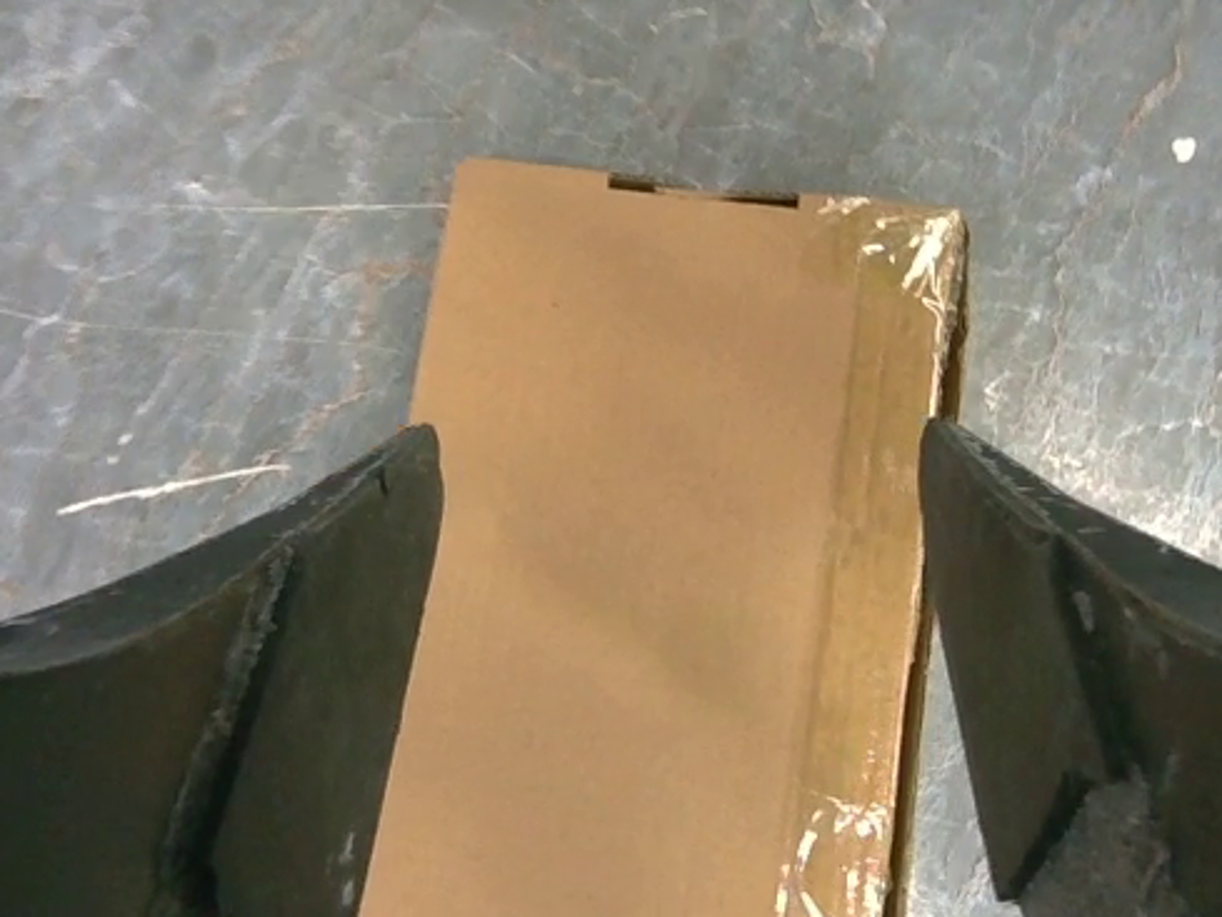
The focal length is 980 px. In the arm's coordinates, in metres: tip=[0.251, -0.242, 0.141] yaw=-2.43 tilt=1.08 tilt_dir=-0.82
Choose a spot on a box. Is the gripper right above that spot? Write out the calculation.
Box: pixel (653, 550)
Spot straight below the gripper: (711, 484)
Gap right in the image ~ -0.014 m
Gap up in the image ~ -0.015 m
Image right, in the arm's axes = (cos(yaw), sin(yaw)) = (cos(-2.43), sin(-2.43)) = (-0.757, -0.653)
Image up, in the arm's axes = (-sin(yaw), cos(yaw)) = (0.653, -0.757)
Move = gap right * image right + gap up * image up = -0.014 * (-0.757, -0.653) + (-0.015) * (0.653, -0.757) = (0.001, 0.020) m
New position = tip + move = (0.251, -0.242) + (0.001, 0.020) = (0.252, -0.222) m
Distance to move = sqrt(0.001**2 + 0.020**2) = 0.02002 m
Lined up (within 0.02 m)? 0.02002 >= 0.02, so no
